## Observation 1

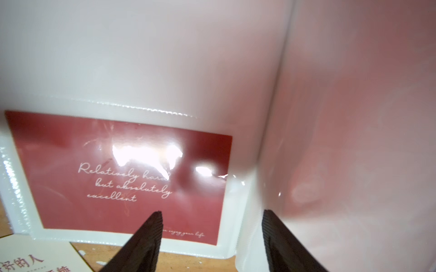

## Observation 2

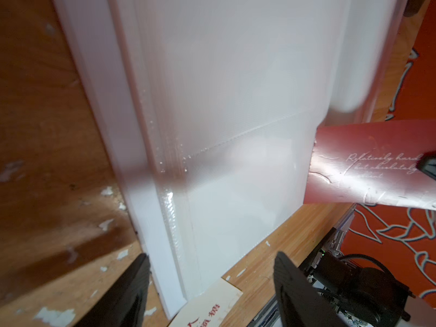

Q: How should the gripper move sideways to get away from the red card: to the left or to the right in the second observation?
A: left
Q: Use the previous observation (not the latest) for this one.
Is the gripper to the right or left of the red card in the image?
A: right
